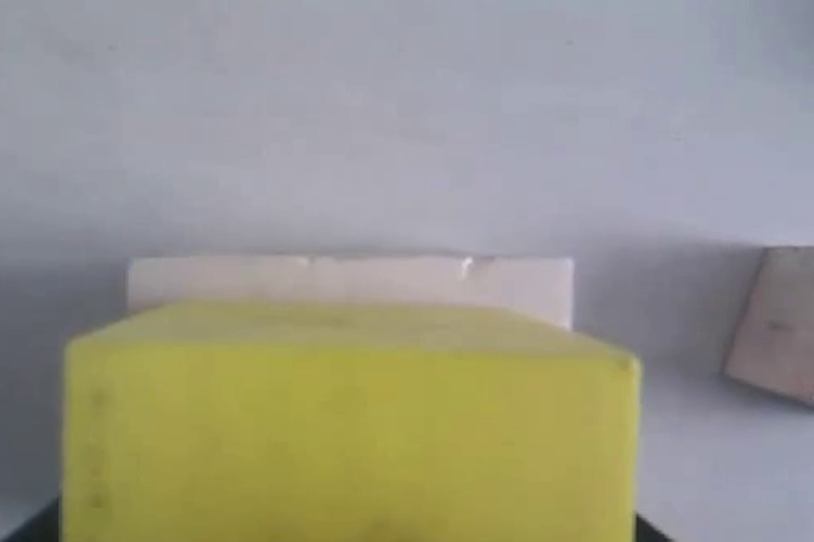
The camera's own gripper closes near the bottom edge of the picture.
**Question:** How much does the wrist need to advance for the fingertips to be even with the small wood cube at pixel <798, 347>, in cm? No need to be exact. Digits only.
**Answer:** 8

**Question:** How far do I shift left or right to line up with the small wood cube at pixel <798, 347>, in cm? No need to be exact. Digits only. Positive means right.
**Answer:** 11

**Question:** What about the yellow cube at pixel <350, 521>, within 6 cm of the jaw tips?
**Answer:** Yes

